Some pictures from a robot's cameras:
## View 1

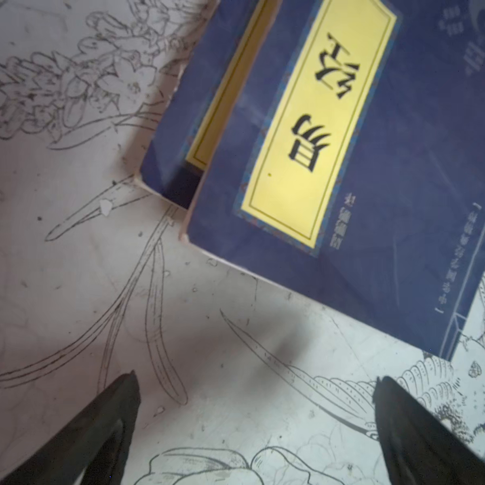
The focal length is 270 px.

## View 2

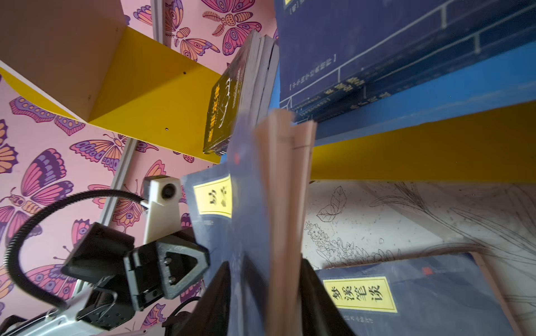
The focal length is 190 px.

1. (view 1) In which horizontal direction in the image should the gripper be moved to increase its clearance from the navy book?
left
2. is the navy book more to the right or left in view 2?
right
